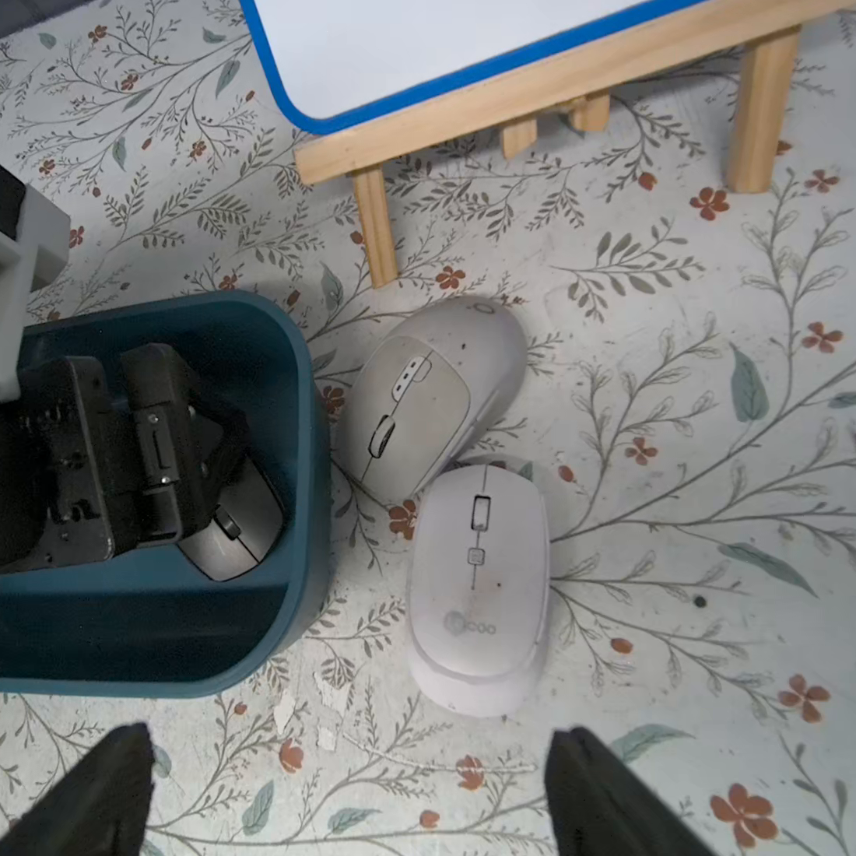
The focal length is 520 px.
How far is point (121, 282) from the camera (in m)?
0.356
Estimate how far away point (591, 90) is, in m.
0.200
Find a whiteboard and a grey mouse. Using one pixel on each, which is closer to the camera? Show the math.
Whiteboard: pixel (358, 58), depth: about 21.0 cm
Grey mouse: pixel (229, 548), depth: about 25.3 cm
Comparison: 21.0 < 25.3
Answer: whiteboard
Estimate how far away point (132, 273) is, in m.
0.355
